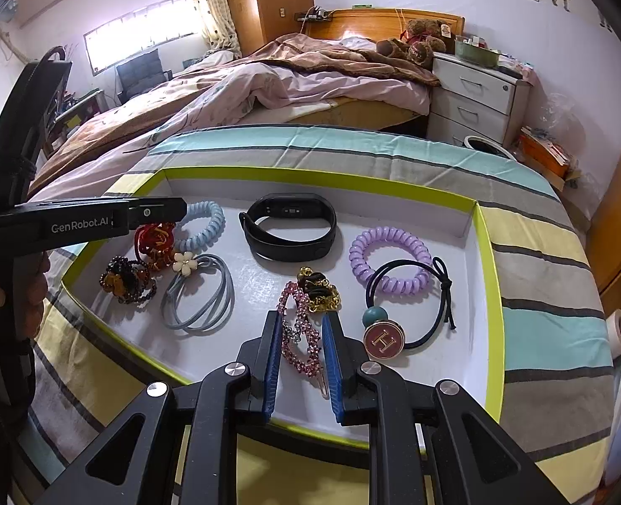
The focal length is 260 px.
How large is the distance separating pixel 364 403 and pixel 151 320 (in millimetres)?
141

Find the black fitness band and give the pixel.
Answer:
[289,224]

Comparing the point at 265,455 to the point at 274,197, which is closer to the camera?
the point at 265,455

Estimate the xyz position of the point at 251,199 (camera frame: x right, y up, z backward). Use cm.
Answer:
(-5.0, 4.4, -20.9)

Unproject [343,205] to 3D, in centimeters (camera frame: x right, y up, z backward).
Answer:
(2.5, 3.4, -18.7)

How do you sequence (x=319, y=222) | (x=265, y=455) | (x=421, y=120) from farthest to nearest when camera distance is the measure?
(x=421, y=120), (x=319, y=222), (x=265, y=455)

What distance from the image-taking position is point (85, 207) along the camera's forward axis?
0.288ft

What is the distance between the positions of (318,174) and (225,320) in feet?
0.387

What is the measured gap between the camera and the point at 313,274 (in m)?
0.144

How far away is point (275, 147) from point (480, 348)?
0.274m

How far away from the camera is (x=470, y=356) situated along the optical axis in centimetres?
11.2

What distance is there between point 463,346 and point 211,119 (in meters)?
0.699

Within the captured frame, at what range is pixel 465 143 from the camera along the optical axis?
79.5 cm

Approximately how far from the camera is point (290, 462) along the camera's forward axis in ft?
0.298

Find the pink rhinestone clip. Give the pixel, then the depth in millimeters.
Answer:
[302,343], 128 millimeters

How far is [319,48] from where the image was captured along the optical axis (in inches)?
51.73

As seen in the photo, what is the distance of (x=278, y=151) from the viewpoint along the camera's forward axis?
0.271m

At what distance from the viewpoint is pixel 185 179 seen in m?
0.219
